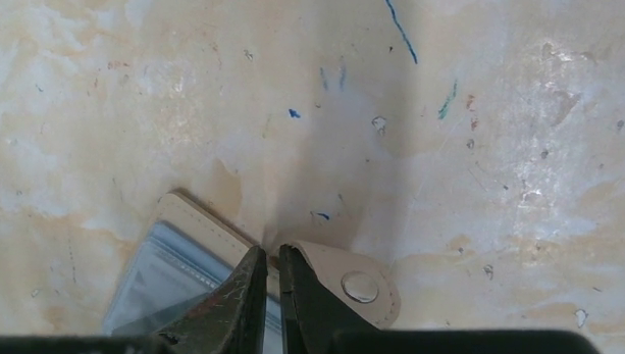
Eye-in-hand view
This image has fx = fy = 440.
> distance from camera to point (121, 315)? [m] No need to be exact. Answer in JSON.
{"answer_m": 0.18}
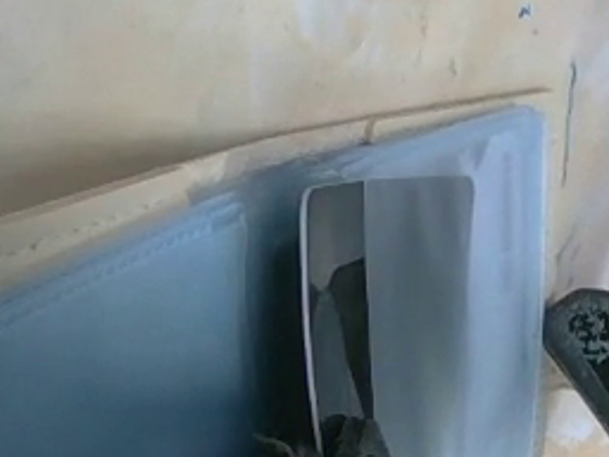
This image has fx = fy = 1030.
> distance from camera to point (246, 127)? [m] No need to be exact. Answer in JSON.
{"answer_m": 0.14}
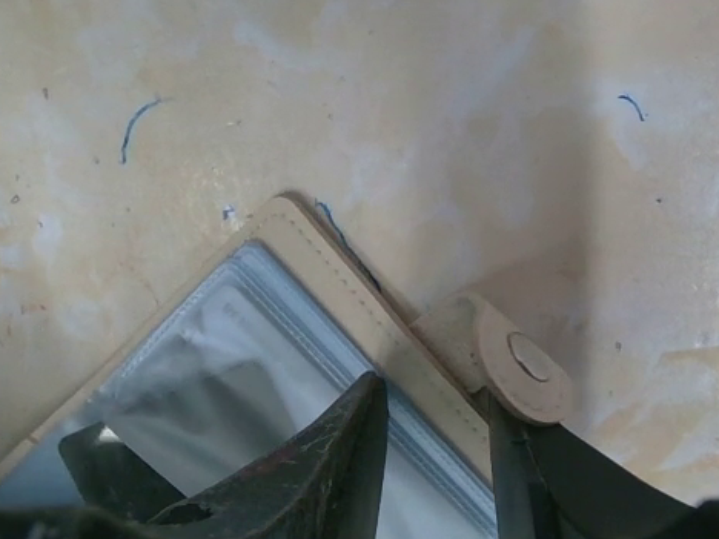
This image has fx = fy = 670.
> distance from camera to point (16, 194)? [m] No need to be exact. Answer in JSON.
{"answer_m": 0.18}
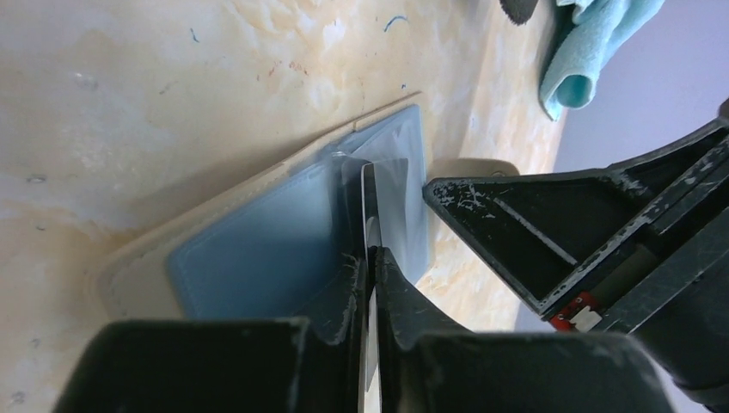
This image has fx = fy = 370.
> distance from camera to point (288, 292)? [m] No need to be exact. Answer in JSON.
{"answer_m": 0.14}
